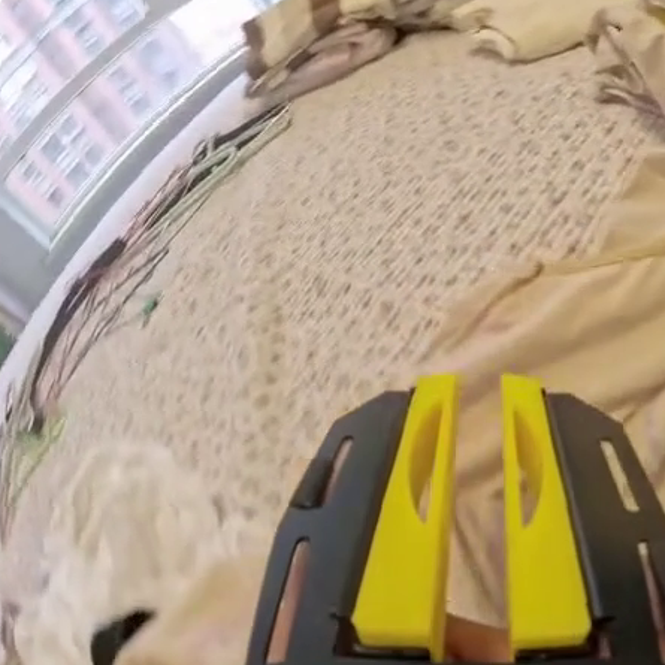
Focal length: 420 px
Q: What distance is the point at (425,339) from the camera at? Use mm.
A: 327
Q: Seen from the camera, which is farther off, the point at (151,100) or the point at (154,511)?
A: point at (151,100)
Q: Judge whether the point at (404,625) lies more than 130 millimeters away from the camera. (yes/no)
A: no
